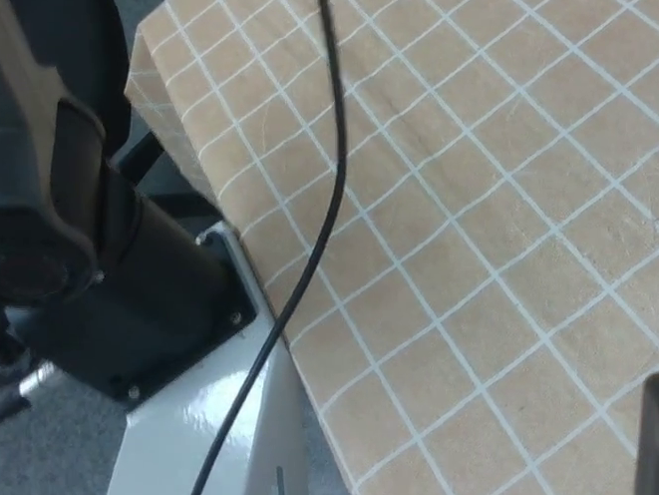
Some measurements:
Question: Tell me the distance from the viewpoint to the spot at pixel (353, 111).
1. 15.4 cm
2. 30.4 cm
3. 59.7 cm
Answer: 3. 59.7 cm

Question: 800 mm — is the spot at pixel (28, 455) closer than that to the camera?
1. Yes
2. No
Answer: 2. No

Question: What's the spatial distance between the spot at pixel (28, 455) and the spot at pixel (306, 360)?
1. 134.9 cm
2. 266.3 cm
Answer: 1. 134.9 cm

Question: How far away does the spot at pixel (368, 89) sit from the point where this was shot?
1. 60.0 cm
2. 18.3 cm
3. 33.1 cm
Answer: 1. 60.0 cm

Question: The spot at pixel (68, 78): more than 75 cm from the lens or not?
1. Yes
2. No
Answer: 1. Yes

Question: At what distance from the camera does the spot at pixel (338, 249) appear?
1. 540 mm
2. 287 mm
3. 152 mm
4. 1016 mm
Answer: 1. 540 mm

